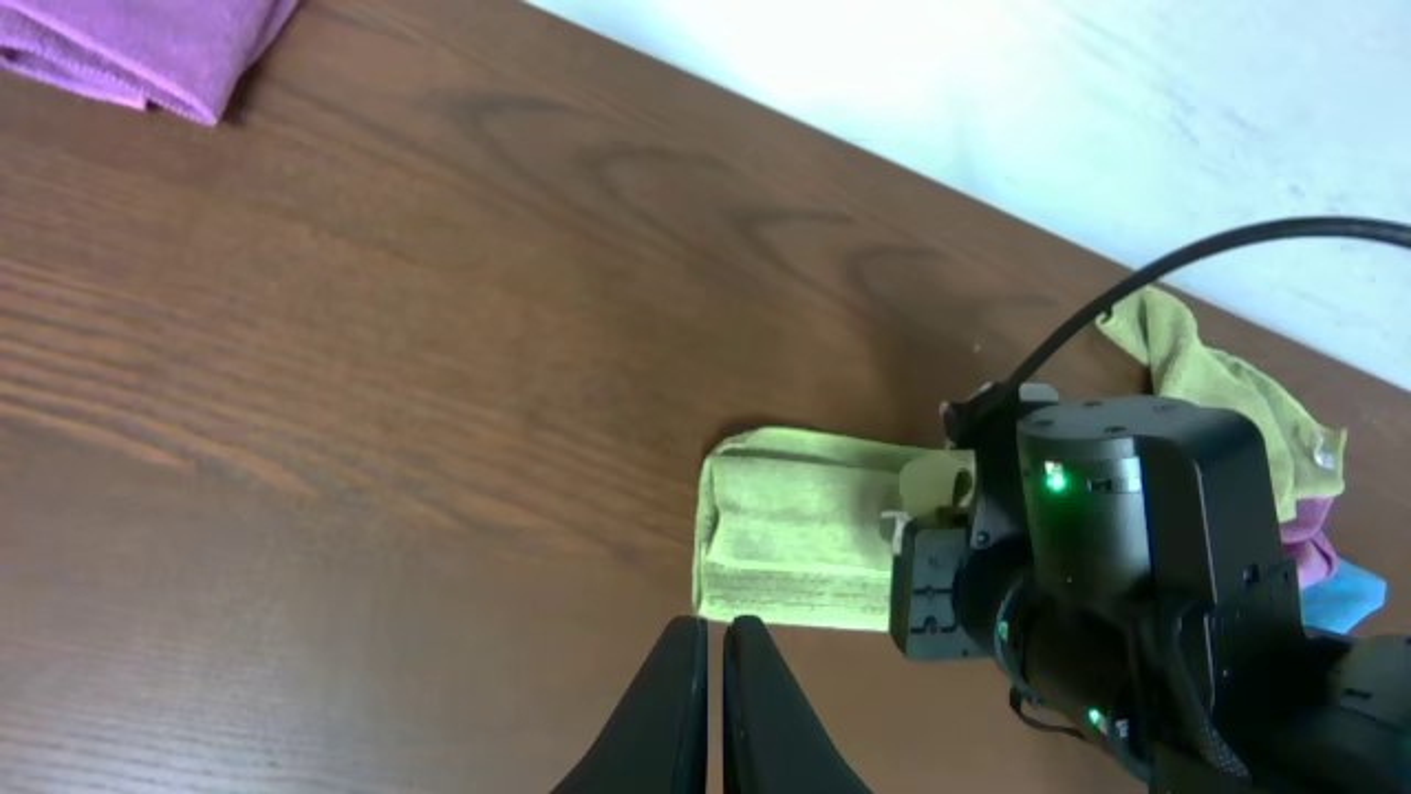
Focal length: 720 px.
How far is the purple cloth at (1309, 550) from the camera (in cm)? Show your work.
Real span ≈ 7.1 cm
Edge pixels: (1305, 498), (1312, 584)
Apparent span = sqrt((1312 - 1305)^2 + (584 - 498)^2) = 86 px
Distance = focal length * real span / apparent span = 720 * 7.1 / 86 = 59.4 cm
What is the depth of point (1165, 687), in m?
0.217
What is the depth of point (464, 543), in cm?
39.3
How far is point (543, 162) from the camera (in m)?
0.465
